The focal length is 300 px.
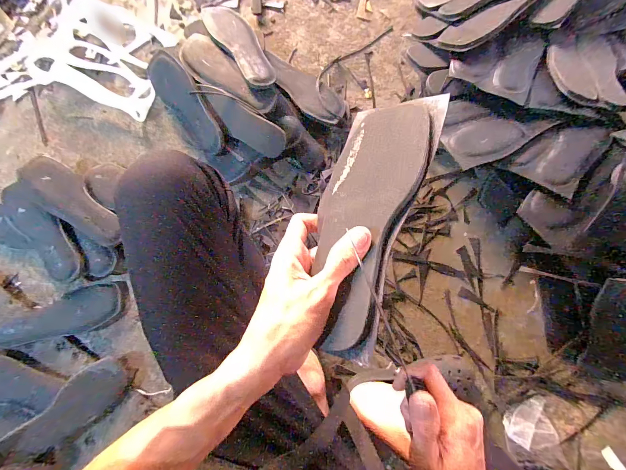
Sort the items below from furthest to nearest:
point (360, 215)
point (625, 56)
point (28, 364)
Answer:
point (625, 56)
point (28, 364)
point (360, 215)

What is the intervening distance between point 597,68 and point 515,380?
2.232ft

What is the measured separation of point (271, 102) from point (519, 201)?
55.6cm

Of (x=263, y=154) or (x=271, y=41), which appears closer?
(x=263, y=154)

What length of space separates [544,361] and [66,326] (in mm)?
996

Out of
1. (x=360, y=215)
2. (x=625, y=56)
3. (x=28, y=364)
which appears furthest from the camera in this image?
(x=625, y=56)

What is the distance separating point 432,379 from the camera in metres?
0.290

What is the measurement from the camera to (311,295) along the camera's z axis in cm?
22.8

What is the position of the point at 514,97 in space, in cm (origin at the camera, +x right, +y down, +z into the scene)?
(40.5, -27.6, 59.2)

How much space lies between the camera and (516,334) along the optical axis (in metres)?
0.639

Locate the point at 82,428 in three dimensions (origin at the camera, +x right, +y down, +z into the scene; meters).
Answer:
(-0.440, 0.369, 0.578)

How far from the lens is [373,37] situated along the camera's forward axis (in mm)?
728

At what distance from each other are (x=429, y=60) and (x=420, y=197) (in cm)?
30.2

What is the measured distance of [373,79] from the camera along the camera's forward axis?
28.01 inches

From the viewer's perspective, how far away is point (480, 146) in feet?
2.073

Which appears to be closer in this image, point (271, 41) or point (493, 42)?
point (493, 42)

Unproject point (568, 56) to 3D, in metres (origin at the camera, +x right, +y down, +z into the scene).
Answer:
(0.565, -0.394, 0.648)

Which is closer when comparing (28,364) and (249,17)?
(28,364)

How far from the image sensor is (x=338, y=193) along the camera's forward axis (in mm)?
293

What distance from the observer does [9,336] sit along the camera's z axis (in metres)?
0.605

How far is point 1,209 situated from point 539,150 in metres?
1.113

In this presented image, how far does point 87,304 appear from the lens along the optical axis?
63.2 centimetres

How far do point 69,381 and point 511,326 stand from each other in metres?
0.905
